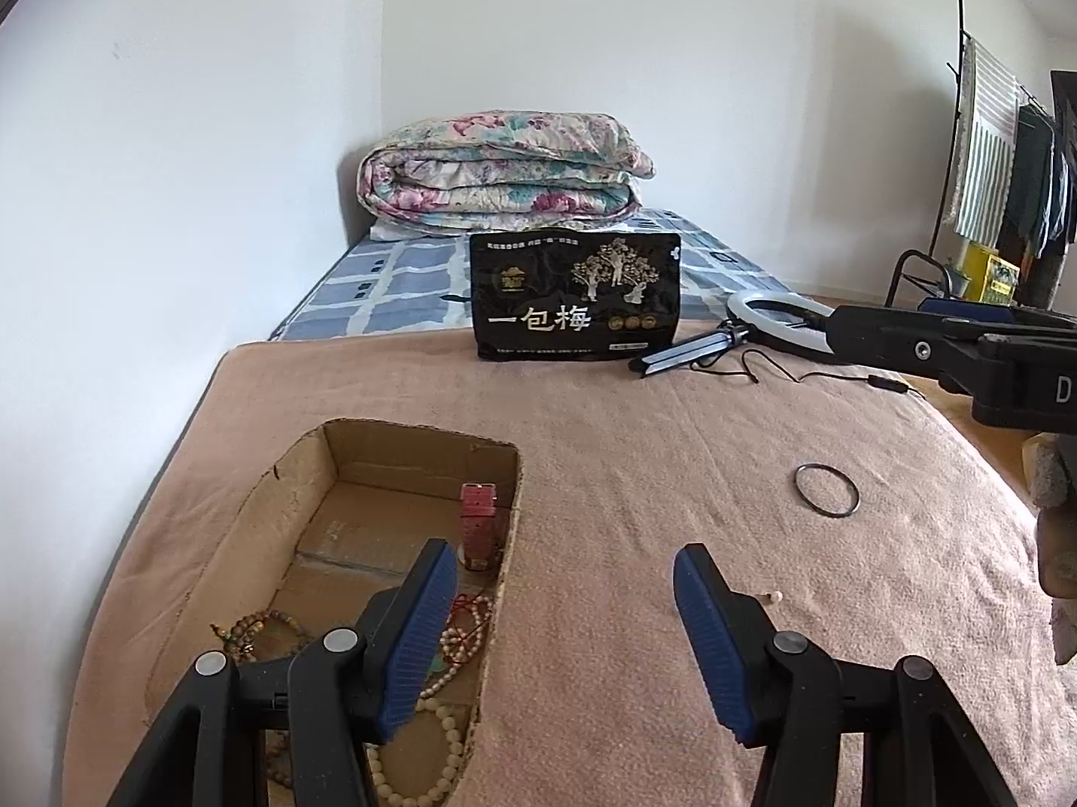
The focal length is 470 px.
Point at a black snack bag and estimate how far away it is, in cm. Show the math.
Position in the image: (549, 292)
Edge pixels: (472, 295), (679, 293)
Size in pixels = √((679 - 472)² + (295 - 293)²) = 207 px
Physical size ≈ 23.4 cm
Depth = focal length · physical size / size in pixels = 470 · 23.4 / 207 = 53.1 cm
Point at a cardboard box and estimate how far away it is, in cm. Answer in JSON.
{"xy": [332, 529], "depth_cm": 30.9}
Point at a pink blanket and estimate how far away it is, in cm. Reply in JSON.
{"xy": [603, 787], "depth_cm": 19.0}
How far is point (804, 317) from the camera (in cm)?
73.2
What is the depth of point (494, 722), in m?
0.22
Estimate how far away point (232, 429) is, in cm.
40.3
